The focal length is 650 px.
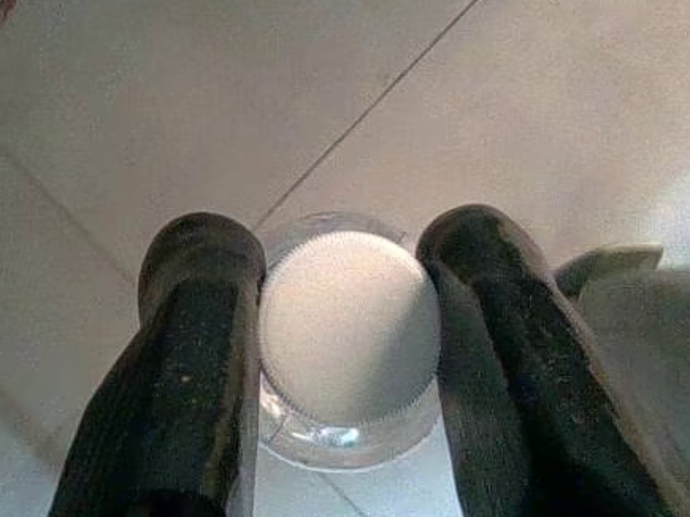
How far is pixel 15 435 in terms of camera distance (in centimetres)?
75.4

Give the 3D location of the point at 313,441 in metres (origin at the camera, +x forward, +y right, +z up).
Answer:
(0.112, -0.006, -0.031)

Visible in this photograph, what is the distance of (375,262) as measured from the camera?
0.09 m

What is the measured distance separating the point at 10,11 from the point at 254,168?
0.31m

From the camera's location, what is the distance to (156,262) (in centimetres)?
8.8

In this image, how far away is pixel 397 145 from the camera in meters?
0.62

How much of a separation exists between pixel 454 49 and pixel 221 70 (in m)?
0.22

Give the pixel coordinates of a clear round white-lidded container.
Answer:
[349,341]

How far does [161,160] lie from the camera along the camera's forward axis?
25.43 inches

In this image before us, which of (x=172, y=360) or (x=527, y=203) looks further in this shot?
(x=527, y=203)

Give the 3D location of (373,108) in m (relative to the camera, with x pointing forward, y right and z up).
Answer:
(0.614, 0.027, 0.143)

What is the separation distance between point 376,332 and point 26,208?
2.245ft

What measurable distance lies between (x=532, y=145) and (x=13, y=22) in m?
0.54

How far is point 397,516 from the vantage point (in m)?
0.70

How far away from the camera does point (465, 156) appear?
0.61 m

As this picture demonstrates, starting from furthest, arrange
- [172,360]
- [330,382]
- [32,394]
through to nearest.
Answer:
[32,394]
[330,382]
[172,360]

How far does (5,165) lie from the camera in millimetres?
671

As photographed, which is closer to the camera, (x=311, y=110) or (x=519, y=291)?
(x=519, y=291)
